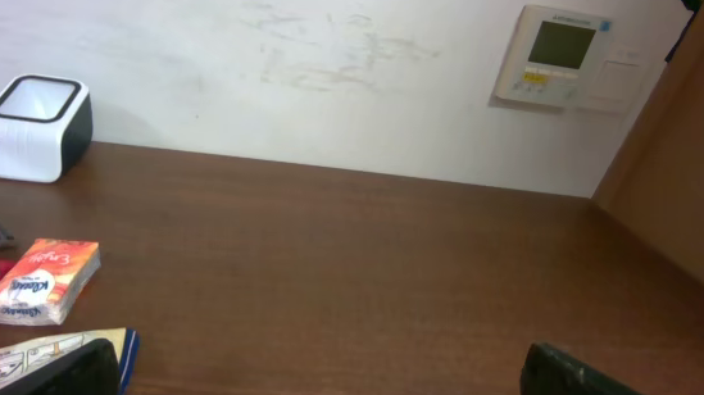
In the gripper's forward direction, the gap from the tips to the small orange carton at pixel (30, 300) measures 16 centimetres.
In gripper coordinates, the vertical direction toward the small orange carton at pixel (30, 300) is down.
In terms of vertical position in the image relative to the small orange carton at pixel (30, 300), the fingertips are further down.
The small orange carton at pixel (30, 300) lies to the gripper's left.
